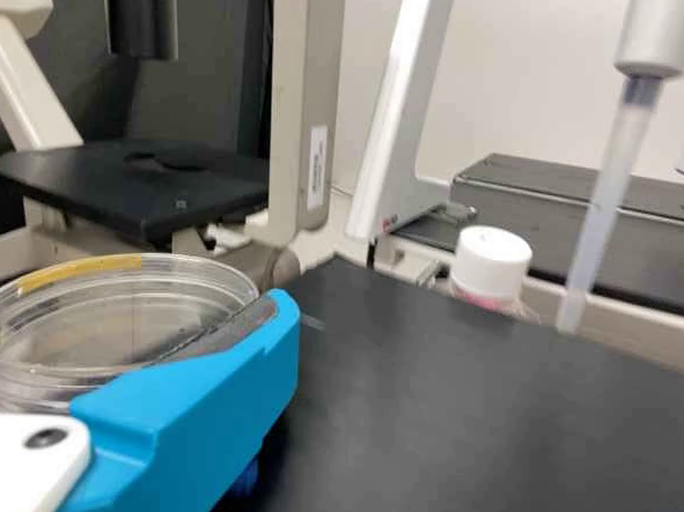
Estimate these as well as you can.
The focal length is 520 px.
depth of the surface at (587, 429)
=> 18.2 cm
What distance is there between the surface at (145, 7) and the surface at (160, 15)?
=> 1.0 cm
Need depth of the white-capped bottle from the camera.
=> 26.8 cm
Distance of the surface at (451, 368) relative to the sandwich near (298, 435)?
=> The camera can't see the sandwich from here.
